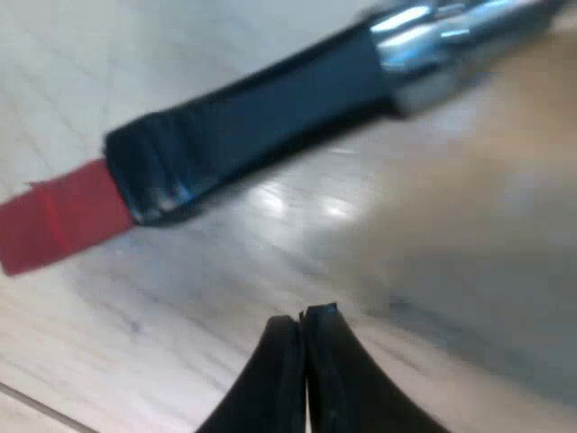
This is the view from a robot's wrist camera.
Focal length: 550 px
[request] Test: the dark handle width greater than 0.86 centimetres? Yes or no?
[reply] Yes.
[request] what depth is the dark handle at
Roughly is fine. Write numbers in words.
[reply] Thirteen centimetres.
